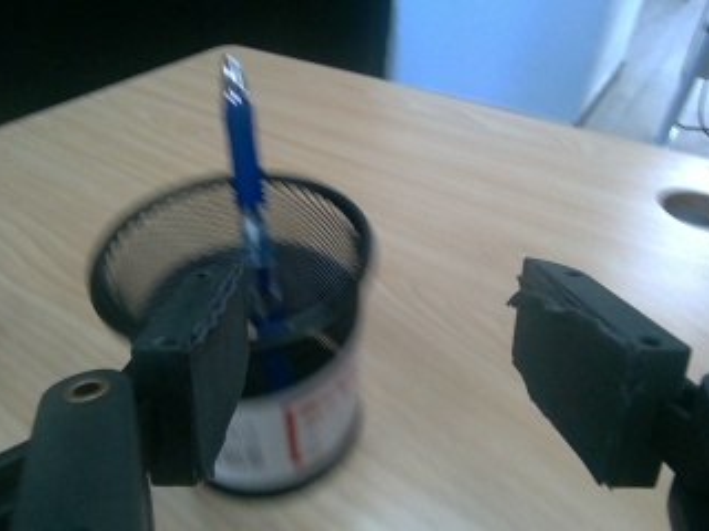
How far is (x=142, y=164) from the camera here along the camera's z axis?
1.266 ft

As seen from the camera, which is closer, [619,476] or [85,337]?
[619,476]

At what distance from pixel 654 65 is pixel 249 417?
2.869 metres

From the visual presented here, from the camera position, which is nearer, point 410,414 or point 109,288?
point 109,288

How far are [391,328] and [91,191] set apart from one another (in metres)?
0.256

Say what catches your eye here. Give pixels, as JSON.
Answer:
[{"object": "pen", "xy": [249, 189]}]

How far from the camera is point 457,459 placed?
0.660 ft

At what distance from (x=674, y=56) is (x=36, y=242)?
3.011 metres

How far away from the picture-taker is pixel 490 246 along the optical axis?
1.005 feet

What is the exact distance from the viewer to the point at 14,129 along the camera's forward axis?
0.438 metres

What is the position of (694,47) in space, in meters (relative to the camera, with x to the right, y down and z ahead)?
(1.044, -0.671, 1.503)

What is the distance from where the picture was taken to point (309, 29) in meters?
1.554

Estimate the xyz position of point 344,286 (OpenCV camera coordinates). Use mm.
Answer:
(-3, 7, 155)

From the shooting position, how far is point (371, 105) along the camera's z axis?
0.472 metres

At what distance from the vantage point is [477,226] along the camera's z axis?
322mm

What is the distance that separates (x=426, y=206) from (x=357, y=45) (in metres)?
1.615

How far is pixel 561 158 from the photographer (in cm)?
39.4

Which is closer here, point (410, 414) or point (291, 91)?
point (410, 414)
